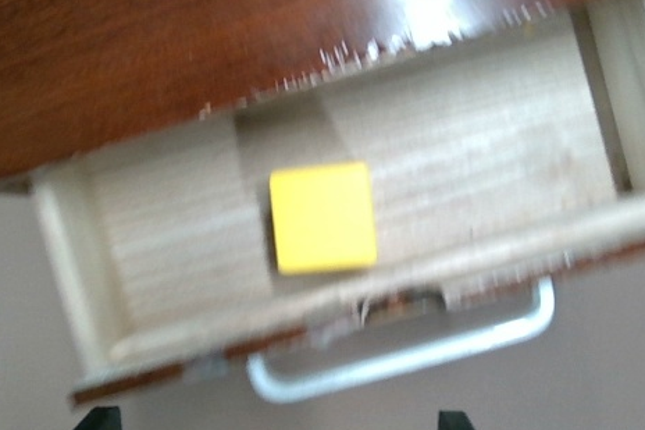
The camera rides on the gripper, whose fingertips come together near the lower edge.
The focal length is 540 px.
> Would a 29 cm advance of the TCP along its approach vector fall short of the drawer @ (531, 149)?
no
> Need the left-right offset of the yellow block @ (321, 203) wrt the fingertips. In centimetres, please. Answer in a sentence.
Measured sideways from the fingers, the position of the yellow block @ (321, 203) is 1.2 cm to the right.
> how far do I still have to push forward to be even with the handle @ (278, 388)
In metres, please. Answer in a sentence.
The axial distance from the jaws to the handle @ (278, 388) is 0.122 m.
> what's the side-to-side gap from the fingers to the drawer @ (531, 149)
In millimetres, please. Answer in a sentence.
With respect to the gripper tips, the lateral displacement of the drawer @ (531, 149) is 134 mm to the right.
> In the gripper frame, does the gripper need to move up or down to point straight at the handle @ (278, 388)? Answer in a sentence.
To aim directly at the handle @ (278, 388), the end effector must shift, in its own frame, down.
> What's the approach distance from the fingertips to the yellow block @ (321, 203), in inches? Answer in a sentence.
Ignoring sideways offset, the yellow block @ (321, 203) is ahead of the fingertips along the tool axis by 4.3 in.
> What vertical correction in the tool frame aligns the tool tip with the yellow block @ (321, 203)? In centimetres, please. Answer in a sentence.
The up/down move of the end effector in its own frame that lines it up with the yellow block @ (321, 203) is 5.9 cm up.
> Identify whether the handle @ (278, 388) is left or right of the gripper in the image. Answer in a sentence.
The handle @ (278, 388) is positioned to the gripper's left.
